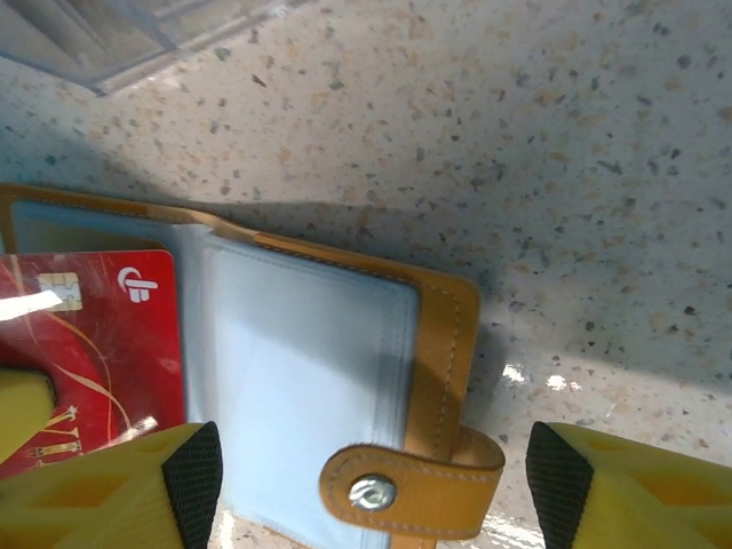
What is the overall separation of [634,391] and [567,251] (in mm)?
40

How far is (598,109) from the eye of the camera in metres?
0.094

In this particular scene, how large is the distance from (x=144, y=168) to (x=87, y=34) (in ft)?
0.124

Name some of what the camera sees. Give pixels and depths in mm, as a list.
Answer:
- pale blue pocket (309, 378): 122 mm
- red card (92, 343): 124 mm
- snap strap (395, 494): 101 mm

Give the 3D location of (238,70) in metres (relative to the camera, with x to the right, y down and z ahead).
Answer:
(-0.033, -0.053, 0.114)

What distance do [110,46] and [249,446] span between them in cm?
12.2

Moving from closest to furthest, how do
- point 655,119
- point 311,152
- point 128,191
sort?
1. point 655,119
2. point 311,152
3. point 128,191

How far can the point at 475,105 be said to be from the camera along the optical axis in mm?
101

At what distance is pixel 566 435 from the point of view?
0.265ft

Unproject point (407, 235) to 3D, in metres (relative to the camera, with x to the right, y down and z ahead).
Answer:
(0.010, -0.011, 0.115)

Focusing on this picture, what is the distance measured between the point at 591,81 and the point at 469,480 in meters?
0.090

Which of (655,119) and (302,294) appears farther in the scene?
(302,294)

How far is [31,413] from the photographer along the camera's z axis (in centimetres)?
11.9

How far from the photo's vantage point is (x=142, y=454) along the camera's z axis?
7.5cm

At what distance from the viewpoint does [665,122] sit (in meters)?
0.091

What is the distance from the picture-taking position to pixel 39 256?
0.113 m

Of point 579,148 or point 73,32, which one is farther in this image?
point 73,32

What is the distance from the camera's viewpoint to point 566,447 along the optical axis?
0.251 ft
